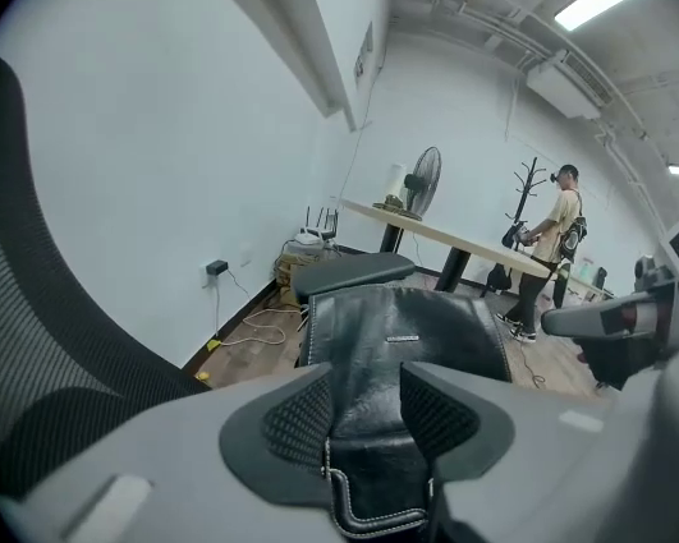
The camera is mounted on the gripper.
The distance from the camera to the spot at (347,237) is 2277mm.
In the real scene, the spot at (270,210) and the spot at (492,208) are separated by 2400mm, point to point.
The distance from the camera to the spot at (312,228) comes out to 1572mm.
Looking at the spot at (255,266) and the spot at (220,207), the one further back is the spot at (255,266).
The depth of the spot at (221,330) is 829mm.
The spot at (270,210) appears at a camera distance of 1026mm.
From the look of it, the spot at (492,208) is 1843mm from the camera.
